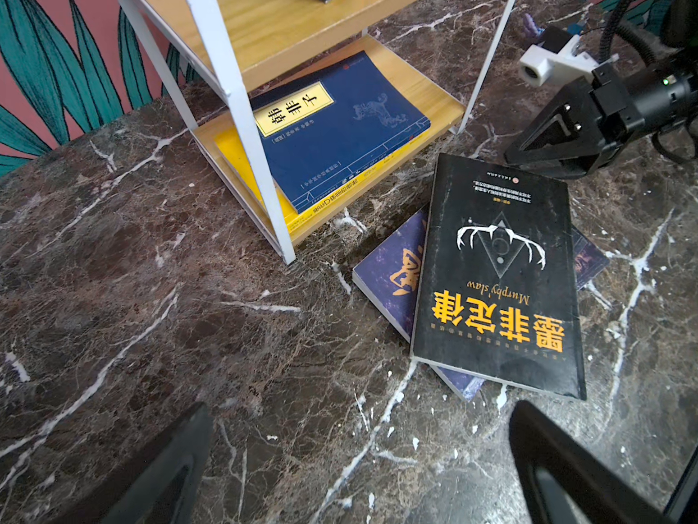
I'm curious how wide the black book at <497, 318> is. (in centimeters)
14.7
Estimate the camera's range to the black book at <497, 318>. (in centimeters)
27.4
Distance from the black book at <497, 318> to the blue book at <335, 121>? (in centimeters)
25.6
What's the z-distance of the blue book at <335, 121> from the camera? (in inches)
13.5
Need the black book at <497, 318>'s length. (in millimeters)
213
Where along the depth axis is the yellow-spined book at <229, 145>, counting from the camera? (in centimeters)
34.0
